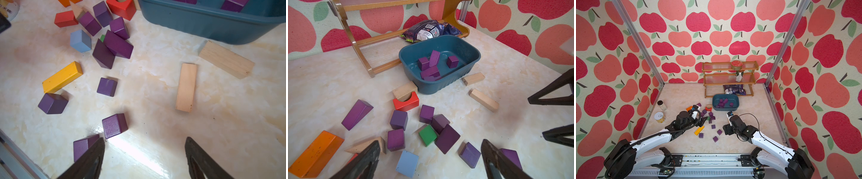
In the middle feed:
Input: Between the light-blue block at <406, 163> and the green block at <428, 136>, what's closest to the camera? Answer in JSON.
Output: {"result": "light-blue block"}
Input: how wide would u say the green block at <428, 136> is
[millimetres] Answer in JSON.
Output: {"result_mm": 29}
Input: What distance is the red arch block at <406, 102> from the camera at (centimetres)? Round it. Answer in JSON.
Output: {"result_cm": 24}
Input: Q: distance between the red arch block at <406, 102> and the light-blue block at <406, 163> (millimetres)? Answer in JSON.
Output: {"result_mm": 111}
